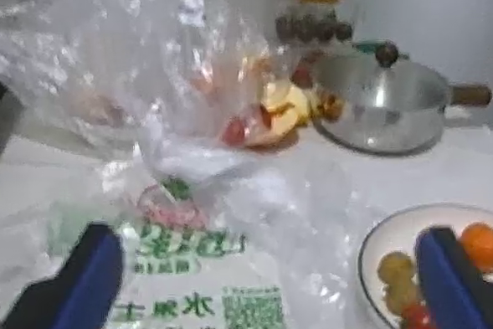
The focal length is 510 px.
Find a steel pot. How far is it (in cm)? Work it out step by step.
Pixel: (373, 86)
Endpoints: (312, 69), (443, 127)
Apparent size = √((443 - 312)² + (127 - 69)²) = 143 px
Real size ≈ 16.1 cm
Distance from the camera = focal length · real size / apparent size = 510 · 16.1 / 143 = 57.4 cm
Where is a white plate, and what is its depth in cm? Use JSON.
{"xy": [396, 233], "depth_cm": 38.0}
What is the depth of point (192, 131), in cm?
47.3
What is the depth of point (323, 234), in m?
0.39
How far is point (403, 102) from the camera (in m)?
0.60
